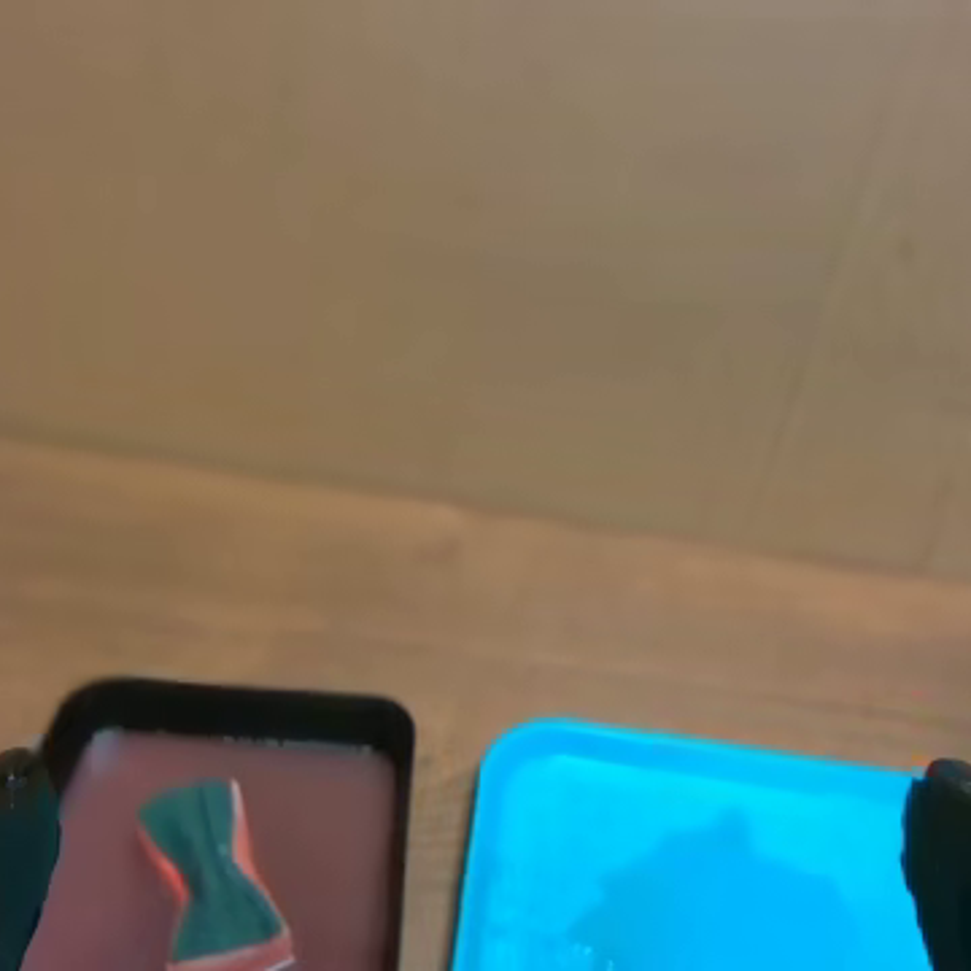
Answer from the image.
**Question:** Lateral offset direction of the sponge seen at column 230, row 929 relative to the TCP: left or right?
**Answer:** left

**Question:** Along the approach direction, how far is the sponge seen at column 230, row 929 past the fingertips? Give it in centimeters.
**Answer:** 18.7

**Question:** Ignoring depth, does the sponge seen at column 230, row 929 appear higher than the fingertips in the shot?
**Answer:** no

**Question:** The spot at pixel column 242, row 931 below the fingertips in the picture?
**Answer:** yes

